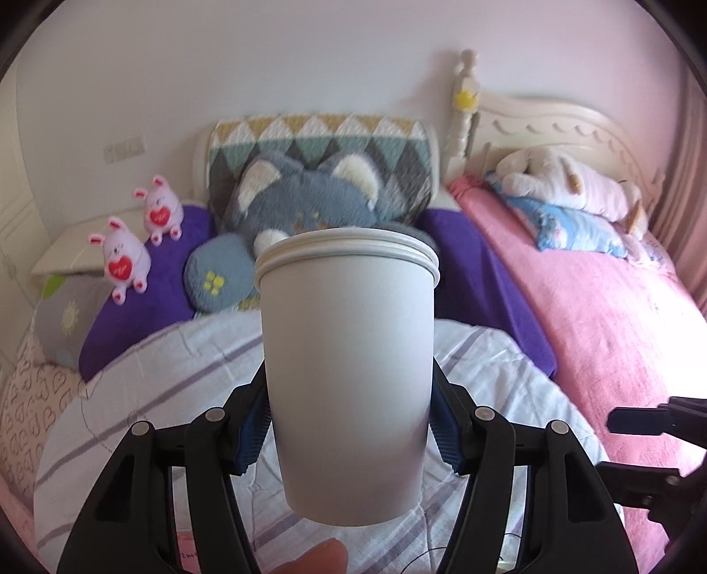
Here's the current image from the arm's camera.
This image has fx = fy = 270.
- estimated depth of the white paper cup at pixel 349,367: 7.2 cm.
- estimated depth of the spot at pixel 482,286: 50.8 cm.
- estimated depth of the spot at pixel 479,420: 7.1 cm.
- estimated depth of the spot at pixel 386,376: 7.3 cm.
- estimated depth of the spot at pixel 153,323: 44.5 cm.
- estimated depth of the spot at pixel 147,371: 18.4 cm.
